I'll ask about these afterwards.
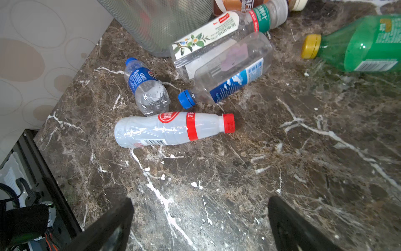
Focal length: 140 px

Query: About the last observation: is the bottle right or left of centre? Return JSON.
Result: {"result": "right"}
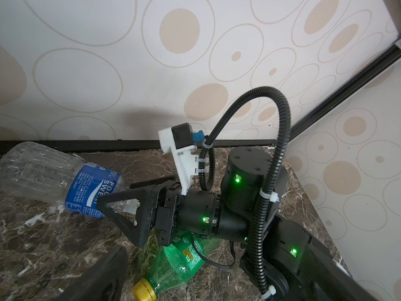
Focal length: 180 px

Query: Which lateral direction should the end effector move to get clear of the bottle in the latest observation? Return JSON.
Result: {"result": "right"}
